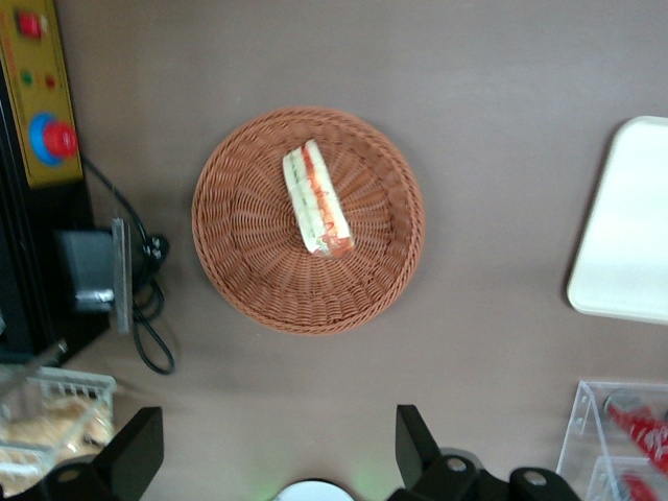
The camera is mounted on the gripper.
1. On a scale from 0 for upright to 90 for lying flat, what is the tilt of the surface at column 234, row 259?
36 deg
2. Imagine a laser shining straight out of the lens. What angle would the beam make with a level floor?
74 deg
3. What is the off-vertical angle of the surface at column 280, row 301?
52 deg
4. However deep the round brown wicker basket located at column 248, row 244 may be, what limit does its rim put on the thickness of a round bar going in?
272 mm
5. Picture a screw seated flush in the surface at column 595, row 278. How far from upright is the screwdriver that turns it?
1 deg
